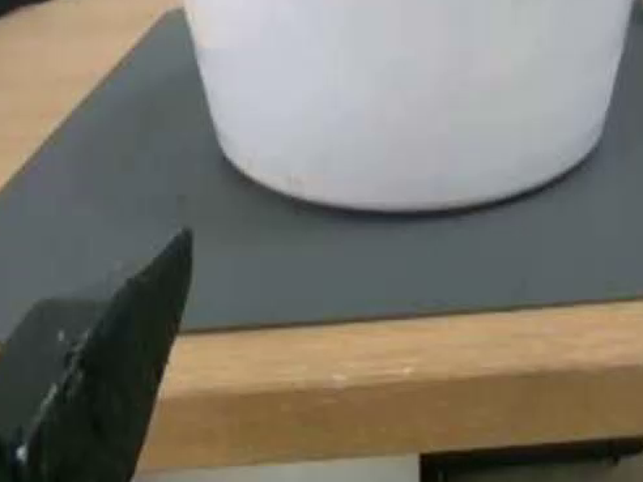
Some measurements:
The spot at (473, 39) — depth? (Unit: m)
Approximately 0.206 meters
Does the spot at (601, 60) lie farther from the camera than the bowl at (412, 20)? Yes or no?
Yes
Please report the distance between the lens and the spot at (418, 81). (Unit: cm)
Approximately 21.3 centimeters
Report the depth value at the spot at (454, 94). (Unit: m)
Approximately 0.216 meters
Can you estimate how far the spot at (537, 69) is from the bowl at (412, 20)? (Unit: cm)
Approximately 5.0 centimeters
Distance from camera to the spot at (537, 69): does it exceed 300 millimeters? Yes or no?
No
